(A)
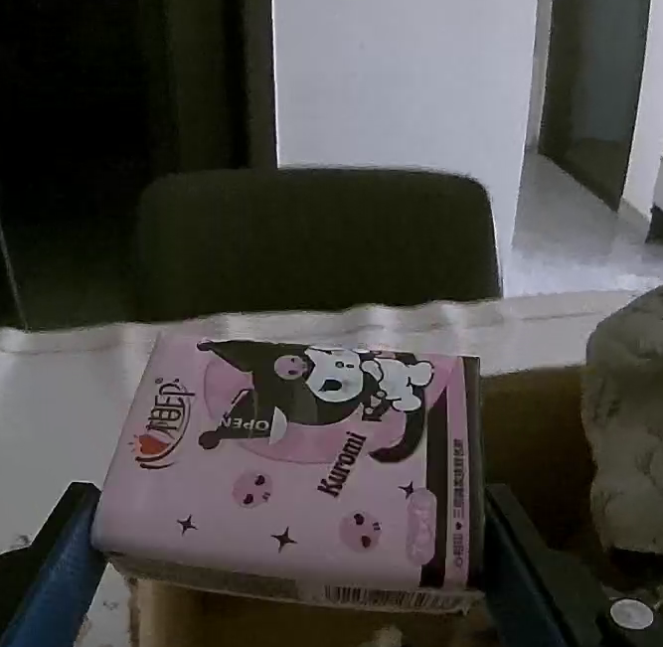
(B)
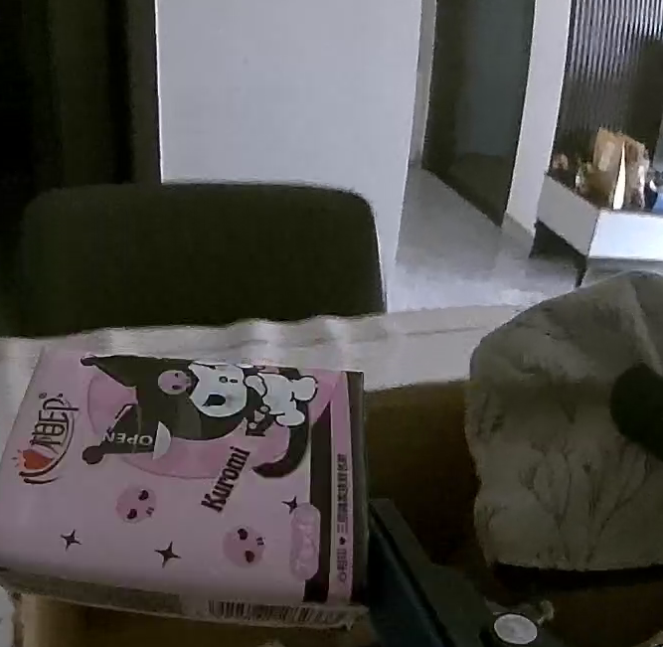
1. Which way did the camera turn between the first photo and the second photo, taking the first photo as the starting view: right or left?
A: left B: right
B
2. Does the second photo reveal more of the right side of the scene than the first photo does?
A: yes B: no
A
